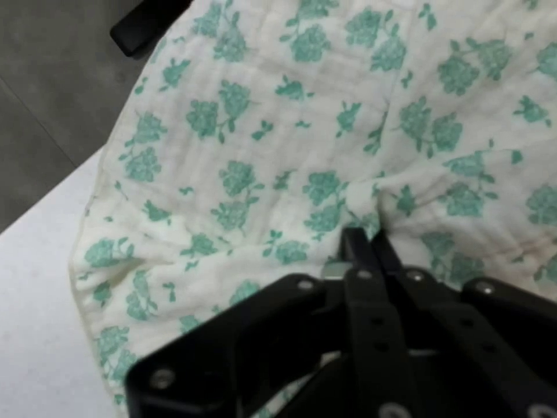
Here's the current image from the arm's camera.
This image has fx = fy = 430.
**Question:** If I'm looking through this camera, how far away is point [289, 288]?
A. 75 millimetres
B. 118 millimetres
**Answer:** B. 118 millimetres

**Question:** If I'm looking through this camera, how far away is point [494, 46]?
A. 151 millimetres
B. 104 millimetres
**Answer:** A. 151 millimetres

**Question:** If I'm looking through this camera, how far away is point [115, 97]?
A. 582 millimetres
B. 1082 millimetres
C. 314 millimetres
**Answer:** B. 1082 millimetres

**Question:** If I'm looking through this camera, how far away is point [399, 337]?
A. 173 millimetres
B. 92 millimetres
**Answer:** B. 92 millimetres

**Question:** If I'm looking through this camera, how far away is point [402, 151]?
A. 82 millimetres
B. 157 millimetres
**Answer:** B. 157 millimetres

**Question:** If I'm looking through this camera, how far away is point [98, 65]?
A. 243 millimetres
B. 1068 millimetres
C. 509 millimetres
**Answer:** B. 1068 millimetres

